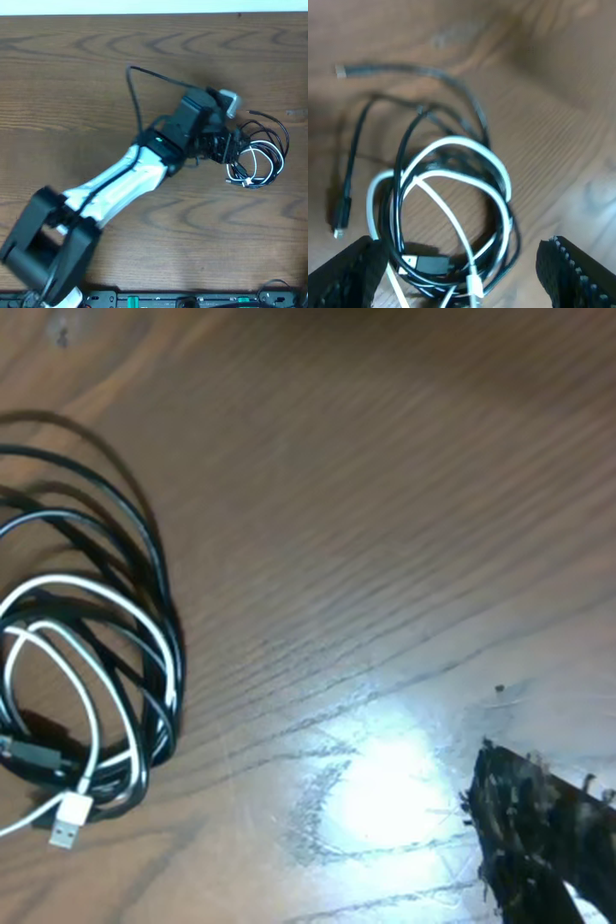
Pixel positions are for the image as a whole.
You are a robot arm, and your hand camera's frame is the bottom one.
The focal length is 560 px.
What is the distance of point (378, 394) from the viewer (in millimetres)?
212

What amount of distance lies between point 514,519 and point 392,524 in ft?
0.137

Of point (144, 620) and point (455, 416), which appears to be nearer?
point (455, 416)

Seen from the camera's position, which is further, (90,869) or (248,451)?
(90,869)

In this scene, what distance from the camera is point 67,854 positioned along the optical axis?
0.290 m

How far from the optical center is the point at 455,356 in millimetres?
205

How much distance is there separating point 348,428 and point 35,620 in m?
0.169

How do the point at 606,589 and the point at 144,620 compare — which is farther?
the point at 144,620

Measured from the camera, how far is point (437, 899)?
254 mm

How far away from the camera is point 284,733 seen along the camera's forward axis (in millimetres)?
250

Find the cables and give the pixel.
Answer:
[54, 678]

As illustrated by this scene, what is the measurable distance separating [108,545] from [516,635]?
173 mm

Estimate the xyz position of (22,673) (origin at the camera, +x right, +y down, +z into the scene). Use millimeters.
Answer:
(-148, 30, 268)

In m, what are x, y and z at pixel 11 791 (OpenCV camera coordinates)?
(-0.166, 0.099, 0.287)

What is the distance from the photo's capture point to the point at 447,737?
0.778 feet

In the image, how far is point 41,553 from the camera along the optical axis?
0.251m

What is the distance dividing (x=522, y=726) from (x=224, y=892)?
6.38 inches

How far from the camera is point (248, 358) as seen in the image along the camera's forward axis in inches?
8.51
